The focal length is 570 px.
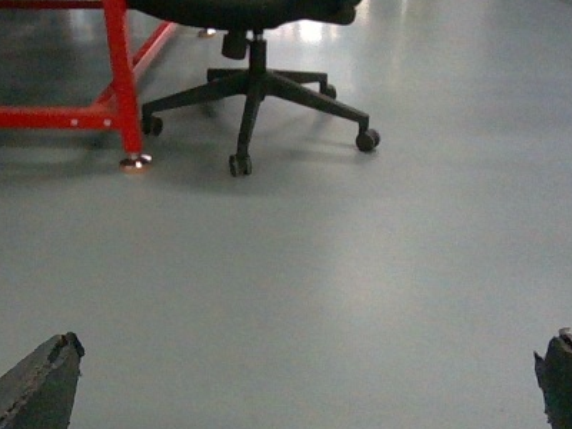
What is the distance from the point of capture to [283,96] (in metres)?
1.583

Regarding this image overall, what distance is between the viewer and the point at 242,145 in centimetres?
138.3

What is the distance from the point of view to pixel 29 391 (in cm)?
8.3

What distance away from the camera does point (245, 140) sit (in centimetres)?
139.0

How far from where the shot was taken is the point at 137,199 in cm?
131.0

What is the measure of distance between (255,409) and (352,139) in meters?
0.986

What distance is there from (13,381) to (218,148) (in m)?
1.498

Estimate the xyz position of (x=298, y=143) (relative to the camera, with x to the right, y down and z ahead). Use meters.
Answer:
(0.029, -0.195, 1.601)

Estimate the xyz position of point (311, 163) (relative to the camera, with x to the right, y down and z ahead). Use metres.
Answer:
(0.060, -0.130, 1.493)

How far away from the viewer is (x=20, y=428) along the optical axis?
0.080 meters

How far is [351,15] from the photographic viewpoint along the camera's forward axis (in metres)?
1.392

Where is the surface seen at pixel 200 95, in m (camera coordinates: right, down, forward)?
(-0.239, -0.330, 1.581)

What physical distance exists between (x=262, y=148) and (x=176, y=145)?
23.7 centimetres

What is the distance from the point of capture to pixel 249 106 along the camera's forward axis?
148.9 cm

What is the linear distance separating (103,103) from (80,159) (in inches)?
6.24

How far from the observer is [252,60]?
1.577 meters
